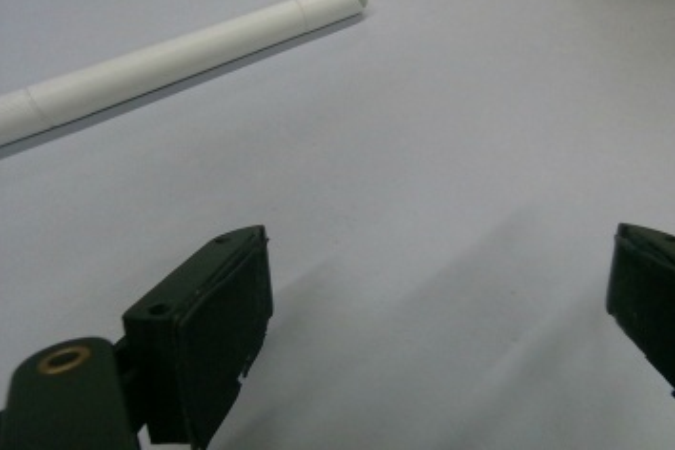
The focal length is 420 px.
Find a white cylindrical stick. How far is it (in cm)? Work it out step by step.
Location: (75, 94)
Edges: (169, 40), (182, 80)
Span in pixels = √((182 - 169)² + (80 - 40)²) = 42 px
Physical span ≈ 1.4 cm
Distance = focal length × physical span / span in pixels = 420 × 1.4 / 42 = 14.0 cm
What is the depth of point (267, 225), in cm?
12.7
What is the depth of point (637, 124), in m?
0.159
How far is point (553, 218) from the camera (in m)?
0.137
